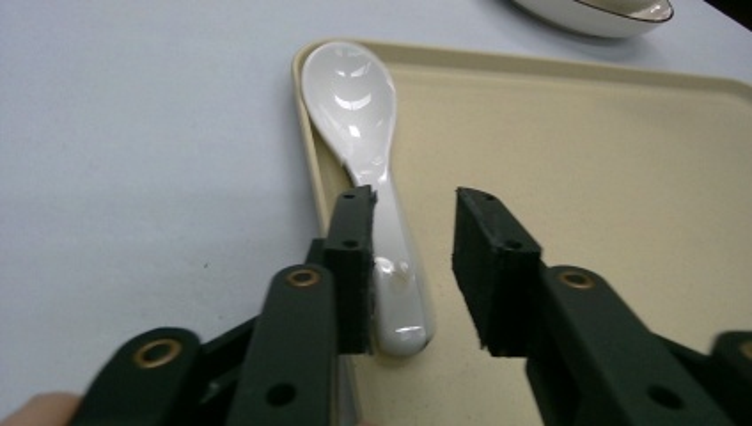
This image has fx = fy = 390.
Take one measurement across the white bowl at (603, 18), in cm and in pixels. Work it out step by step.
Actual size ≈ 10.7 cm
Opposite edges: (543, 18), (669, 18)
Size in the image = 669 − 543 = 126 px
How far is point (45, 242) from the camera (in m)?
0.115
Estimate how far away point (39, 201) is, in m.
0.122
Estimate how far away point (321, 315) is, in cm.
6.2
